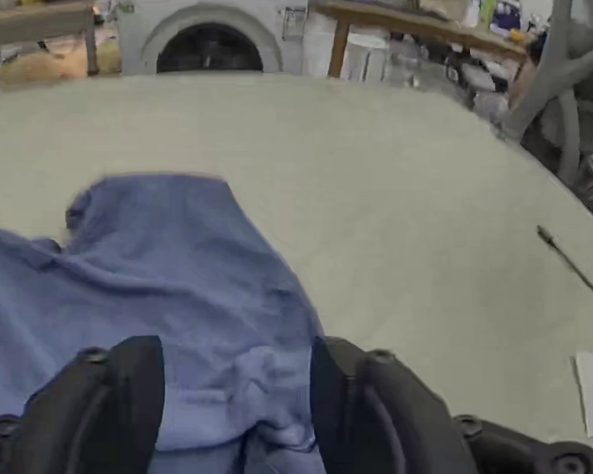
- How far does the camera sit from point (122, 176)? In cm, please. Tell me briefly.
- About 28.0 centimeters from the camera.
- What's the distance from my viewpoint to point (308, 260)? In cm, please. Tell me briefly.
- Close to 30.4 centimeters.
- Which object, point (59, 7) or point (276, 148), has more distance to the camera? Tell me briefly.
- Point (59, 7) is further.
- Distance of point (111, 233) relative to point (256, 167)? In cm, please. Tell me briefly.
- That's roughly 20.6 centimeters.
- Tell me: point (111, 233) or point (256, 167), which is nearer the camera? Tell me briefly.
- Point (111, 233) is closest.
